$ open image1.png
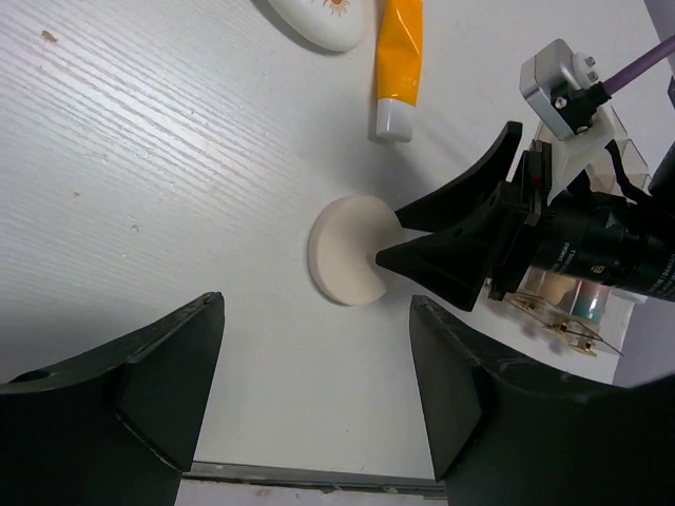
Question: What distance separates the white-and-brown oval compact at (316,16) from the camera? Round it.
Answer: That's 27 cm.

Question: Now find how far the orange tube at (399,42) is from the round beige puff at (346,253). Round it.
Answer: About 17 cm apart.

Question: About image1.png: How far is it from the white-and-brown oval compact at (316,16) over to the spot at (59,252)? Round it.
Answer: About 21 cm.

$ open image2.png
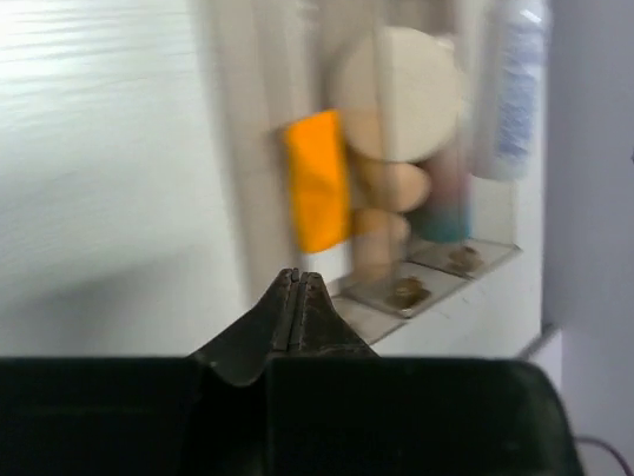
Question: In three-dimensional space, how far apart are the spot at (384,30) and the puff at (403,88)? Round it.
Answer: Straight line: 4 cm.

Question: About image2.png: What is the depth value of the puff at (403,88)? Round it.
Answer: Approximately 30 cm.

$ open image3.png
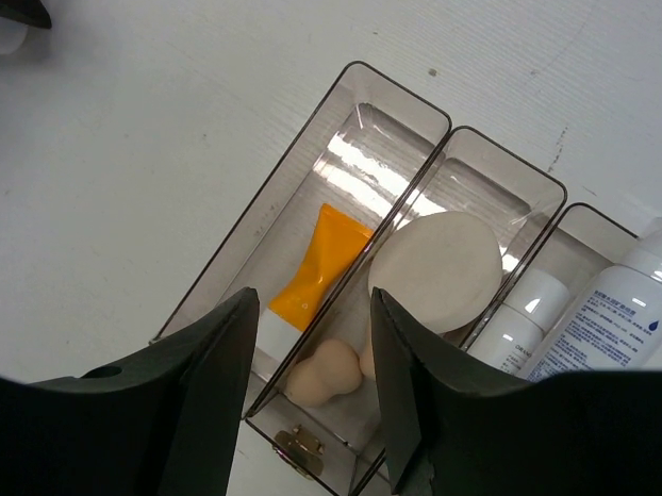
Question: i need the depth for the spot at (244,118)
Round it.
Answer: Maybe 34 cm.

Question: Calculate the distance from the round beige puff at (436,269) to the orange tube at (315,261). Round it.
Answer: approx 8 cm

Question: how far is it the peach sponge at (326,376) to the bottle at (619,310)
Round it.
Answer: That's roughly 17 cm.

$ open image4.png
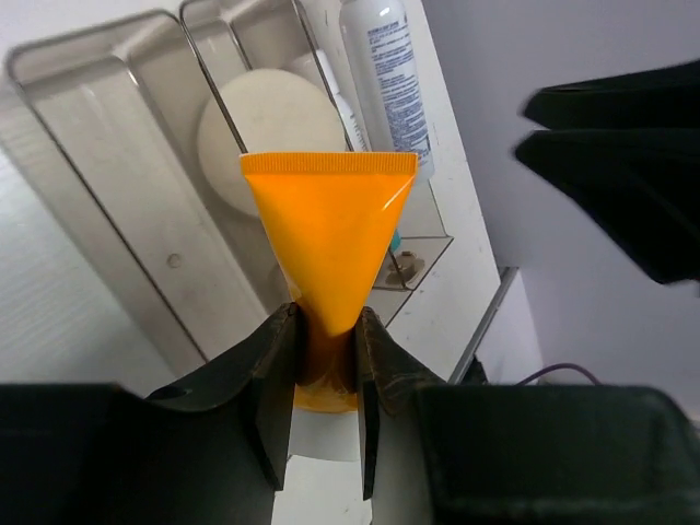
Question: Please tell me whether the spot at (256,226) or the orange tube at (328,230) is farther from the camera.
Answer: It would be the spot at (256,226).

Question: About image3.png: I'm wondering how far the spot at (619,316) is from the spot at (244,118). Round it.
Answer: It comes to 29 cm.

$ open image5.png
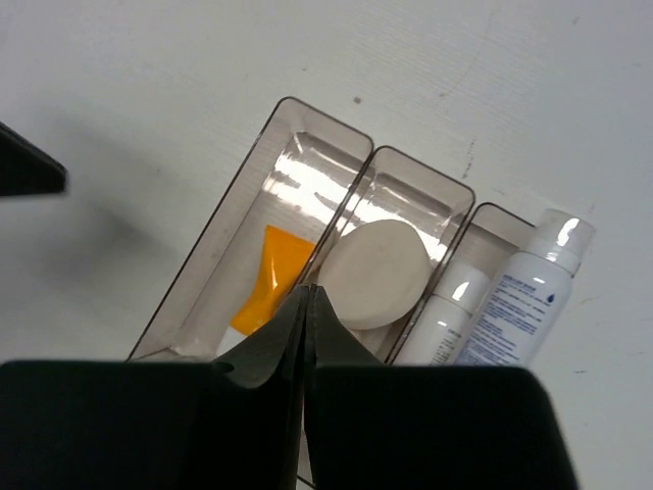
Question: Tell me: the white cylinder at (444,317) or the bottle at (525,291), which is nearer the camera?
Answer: The bottle, by the look of it.

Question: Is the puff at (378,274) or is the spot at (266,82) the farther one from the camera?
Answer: I'd go with the spot at (266,82).

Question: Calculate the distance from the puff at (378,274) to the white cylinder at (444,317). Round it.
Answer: Looks like 6 cm.

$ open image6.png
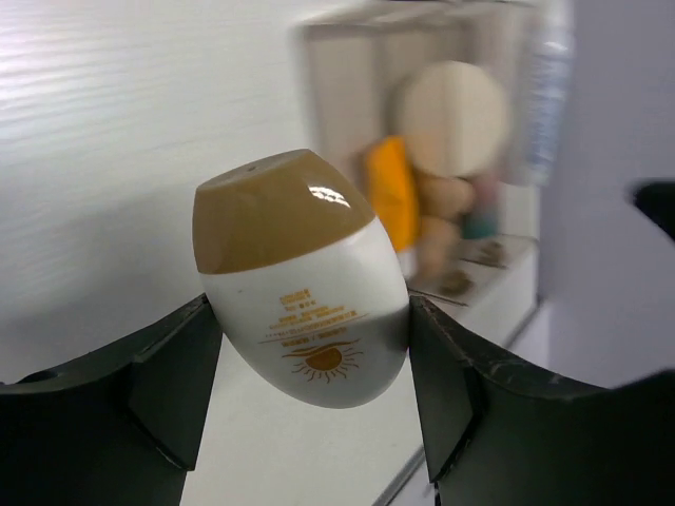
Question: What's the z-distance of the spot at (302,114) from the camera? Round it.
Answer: 27 cm or so.

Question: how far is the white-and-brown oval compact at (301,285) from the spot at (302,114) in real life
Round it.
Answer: Roughly 18 cm in a straight line.

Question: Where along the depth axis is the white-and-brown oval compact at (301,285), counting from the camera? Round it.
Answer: Estimated at 12 cm.

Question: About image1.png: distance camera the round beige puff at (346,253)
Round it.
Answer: I'd say 32 cm.

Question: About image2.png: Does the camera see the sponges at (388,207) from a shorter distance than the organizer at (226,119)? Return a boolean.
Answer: False

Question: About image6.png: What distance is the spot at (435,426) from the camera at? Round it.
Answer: That's 11 cm.

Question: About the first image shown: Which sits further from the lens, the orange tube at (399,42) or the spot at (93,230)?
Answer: The orange tube at (399,42) is further.

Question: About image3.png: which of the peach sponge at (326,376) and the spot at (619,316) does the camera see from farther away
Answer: Probably the peach sponge at (326,376).

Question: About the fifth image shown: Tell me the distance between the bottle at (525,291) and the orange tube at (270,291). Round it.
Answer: Roughly 18 cm.

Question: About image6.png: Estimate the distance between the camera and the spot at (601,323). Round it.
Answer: It's 68 cm away.

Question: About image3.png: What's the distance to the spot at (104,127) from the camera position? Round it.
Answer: The depth is 35 cm.

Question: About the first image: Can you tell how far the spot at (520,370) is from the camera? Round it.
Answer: That's 8 cm.

